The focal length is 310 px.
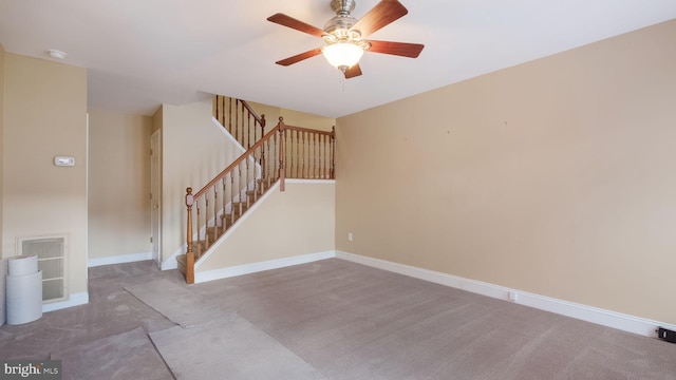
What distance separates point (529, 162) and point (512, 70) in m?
1.06

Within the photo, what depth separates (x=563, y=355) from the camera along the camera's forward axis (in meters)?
2.40

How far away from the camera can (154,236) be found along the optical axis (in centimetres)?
552

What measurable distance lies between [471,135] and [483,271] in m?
1.69

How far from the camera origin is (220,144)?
5.64 meters

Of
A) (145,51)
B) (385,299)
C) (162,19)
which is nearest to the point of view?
(162,19)

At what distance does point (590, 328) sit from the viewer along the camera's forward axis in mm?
2852

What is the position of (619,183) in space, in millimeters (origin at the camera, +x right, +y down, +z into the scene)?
(2569, -63, 2850)

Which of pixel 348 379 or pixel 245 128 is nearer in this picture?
pixel 348 379

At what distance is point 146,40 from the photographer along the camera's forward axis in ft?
9.28

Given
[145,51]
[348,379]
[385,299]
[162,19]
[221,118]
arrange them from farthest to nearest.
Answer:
[221,118] > [385,299] > [145,51] > [162,19] > [348,379]

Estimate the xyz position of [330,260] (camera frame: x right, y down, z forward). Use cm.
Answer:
(-15, 129, 572)

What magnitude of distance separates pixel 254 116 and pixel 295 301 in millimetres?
3793

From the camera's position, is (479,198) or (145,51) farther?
(479,198)

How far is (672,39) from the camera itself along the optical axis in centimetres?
261

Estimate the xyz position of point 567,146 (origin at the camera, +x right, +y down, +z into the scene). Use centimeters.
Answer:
(231, -44, 314)

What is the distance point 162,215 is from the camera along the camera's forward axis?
5102 mm

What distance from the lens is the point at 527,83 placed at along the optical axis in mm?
3416

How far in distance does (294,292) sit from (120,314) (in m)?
1.81

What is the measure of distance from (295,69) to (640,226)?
366 centimetres

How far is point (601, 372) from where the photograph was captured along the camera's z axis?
2188mm

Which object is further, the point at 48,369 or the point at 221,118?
the point at 221,118

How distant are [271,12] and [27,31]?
7.15ft
